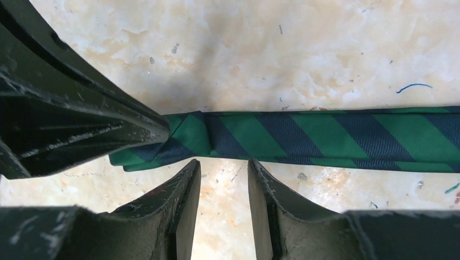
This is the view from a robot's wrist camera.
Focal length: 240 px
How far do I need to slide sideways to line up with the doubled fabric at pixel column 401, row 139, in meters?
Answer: 0.123m right
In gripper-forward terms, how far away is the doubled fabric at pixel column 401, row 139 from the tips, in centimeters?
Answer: 1.9cm
